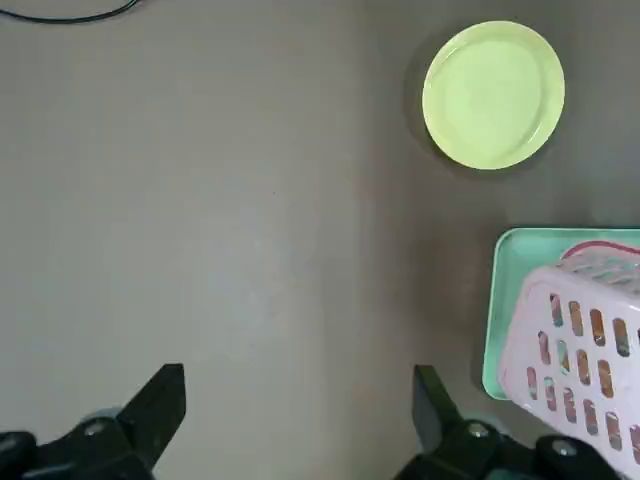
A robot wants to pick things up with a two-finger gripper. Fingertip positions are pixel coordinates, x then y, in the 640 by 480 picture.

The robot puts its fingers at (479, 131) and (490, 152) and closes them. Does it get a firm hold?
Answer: No

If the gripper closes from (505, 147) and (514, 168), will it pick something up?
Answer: Yes

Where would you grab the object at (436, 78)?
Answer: [[474, 16], [486, 55]]

